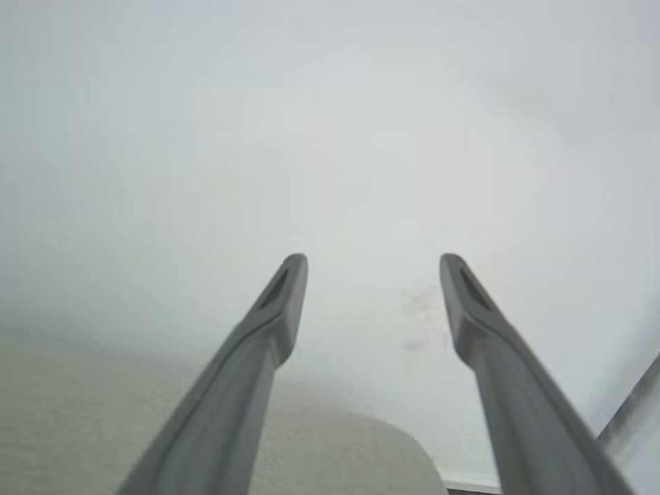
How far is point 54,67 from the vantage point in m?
0.432

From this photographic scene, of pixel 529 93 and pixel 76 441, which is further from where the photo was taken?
pixel 529 93

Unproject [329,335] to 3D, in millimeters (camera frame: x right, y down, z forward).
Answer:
(0, 152, 595)

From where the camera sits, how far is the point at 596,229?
50.7 cm

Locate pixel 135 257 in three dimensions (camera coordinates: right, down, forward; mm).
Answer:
(-282, 14, 521)

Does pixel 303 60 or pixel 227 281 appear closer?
pixel 303 60

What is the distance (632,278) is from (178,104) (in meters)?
0.756

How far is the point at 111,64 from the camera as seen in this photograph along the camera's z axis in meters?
0.435

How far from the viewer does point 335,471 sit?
33.7 centimetres

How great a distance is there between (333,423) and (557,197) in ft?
1.550

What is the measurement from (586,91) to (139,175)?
65.5 cm

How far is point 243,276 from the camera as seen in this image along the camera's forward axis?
1.783 ft

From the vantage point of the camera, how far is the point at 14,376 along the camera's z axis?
1.053 feet

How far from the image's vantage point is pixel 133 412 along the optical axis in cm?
32.7

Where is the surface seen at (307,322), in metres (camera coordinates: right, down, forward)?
(-0.037, 0.126, 0.579)

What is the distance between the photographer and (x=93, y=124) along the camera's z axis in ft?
1.498

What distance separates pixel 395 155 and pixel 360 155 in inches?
2.11

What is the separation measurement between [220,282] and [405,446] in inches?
13.81

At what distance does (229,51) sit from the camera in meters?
0.437

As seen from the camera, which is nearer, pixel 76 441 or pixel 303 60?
pixel 76 441
